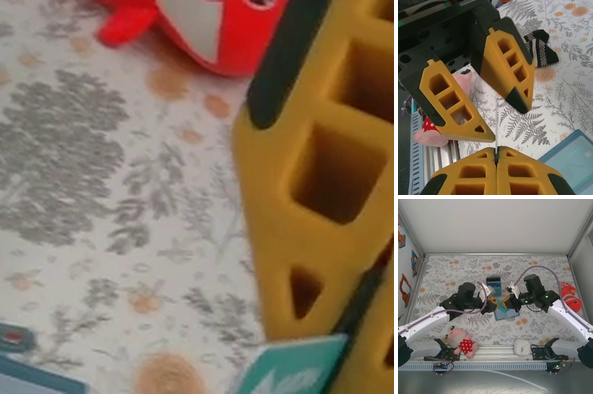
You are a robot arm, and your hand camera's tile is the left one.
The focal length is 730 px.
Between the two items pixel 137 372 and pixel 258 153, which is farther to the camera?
pixel 137 372

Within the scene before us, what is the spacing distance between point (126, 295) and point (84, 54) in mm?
202

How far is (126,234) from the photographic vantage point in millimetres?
415

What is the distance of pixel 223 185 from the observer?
476mm

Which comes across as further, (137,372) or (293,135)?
(137,372)

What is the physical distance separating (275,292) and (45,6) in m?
0.482

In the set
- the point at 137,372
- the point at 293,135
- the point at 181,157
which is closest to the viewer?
the point at 293,135

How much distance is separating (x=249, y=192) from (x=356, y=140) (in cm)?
1.5

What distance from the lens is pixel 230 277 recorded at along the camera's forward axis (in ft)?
1.392

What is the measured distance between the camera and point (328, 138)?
9.6 cm

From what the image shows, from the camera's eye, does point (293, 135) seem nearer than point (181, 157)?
Yes

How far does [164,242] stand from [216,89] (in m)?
0.162

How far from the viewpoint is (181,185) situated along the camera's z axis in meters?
0.460

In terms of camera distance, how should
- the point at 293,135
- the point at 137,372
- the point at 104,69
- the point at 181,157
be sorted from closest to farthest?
the point at 293,135 < the point at 137,372 < the point at 181,157 < the point at 104,69

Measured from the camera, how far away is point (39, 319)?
355 millimetres

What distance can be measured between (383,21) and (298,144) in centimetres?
1.7

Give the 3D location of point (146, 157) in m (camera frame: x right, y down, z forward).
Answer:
(-0.033, -0.025, 0.466)

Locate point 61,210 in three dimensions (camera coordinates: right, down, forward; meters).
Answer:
(-0.077, 0.008, 0.409)

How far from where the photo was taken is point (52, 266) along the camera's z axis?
1.248 ft

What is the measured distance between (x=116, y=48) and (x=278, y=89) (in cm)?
44.9

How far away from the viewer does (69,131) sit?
45.5 cm

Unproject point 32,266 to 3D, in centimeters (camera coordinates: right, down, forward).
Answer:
(-8.7, 3.6, 37.5)

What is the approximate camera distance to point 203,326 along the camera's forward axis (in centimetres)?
39.2
